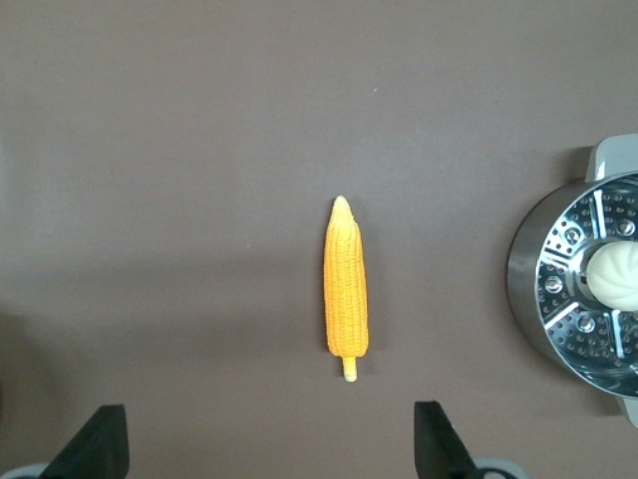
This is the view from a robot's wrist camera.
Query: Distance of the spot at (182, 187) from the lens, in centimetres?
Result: The depth is 57.2 centimetres.
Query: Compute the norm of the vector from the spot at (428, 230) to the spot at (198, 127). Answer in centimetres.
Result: Somewhere around 29.5 centimetres.
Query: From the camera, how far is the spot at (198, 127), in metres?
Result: Approximately 0.568 metres.
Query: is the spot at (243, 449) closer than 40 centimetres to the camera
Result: no
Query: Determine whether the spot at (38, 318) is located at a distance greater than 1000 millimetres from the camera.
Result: no
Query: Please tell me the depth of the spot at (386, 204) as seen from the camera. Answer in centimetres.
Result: It's roughly 57.4 centimetres from the lens.
